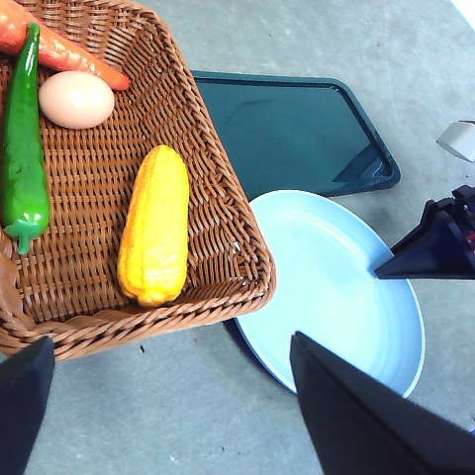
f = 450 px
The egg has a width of 0.059 m.
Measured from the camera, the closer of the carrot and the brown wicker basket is the brown wicker basket.
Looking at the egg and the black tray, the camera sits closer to the egg.
